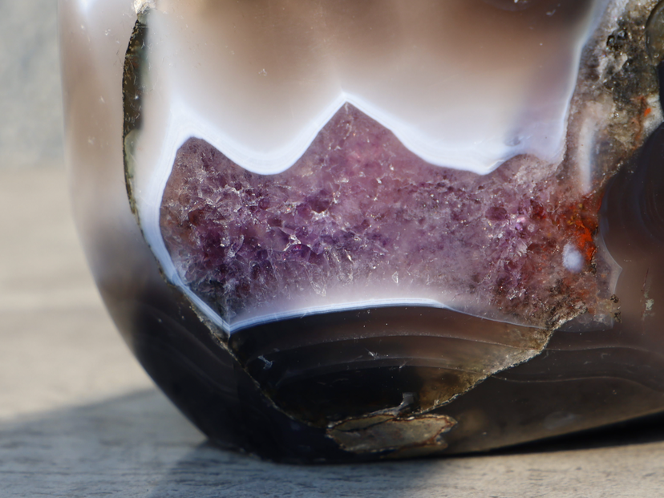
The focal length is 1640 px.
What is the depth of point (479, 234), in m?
0.132
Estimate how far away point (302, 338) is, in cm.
13.7
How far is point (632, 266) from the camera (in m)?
0.134
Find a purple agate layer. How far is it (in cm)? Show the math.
Pixel: (382, 233)
Opposite edges: (163, 212), (604, 257)
Size in the image = sqrt((604 - 163)**2 + (257 - 212)**2) = 443 px
Actual size ~ 3.6 cm
Distance from the camera = focal length * actual size / size in the image = 1640 * 3.6 / 443 = 13.3 cm
